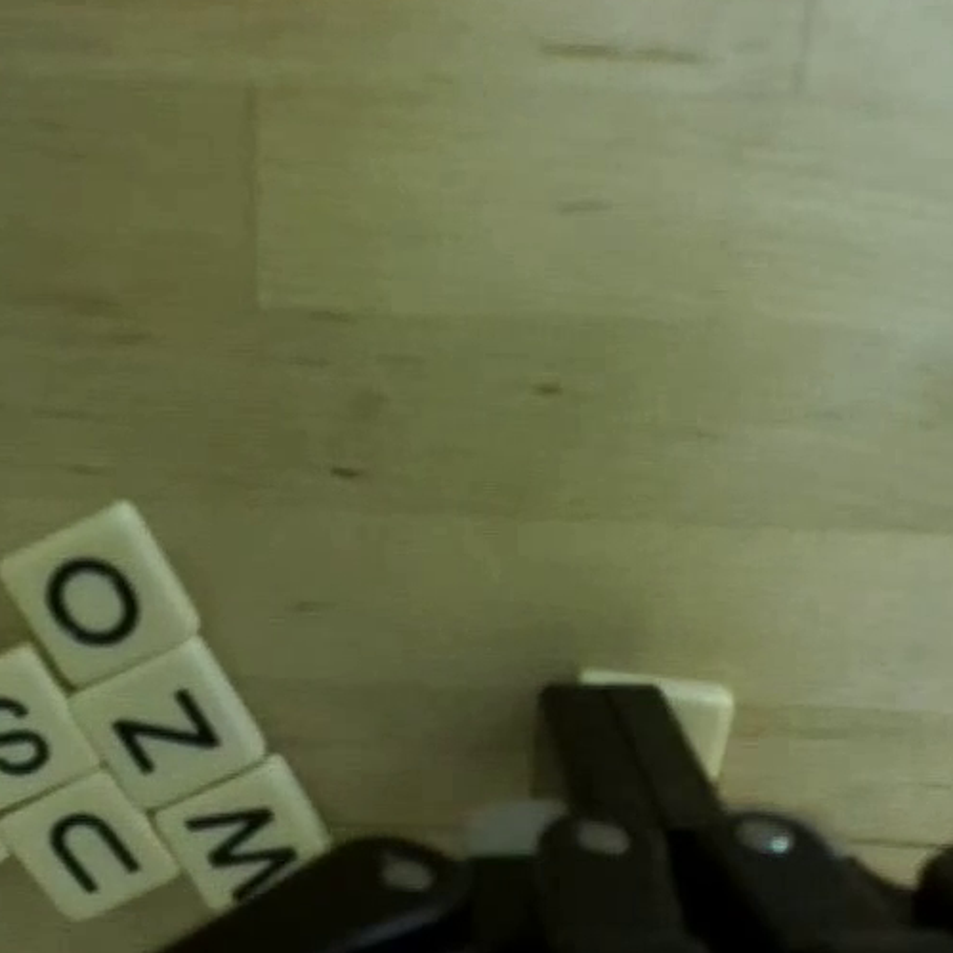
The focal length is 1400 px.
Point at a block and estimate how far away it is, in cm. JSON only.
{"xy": [96, 591], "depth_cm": 16.7}
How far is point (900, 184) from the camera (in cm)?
14.5
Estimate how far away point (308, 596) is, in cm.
17.0
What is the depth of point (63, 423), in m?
0.163
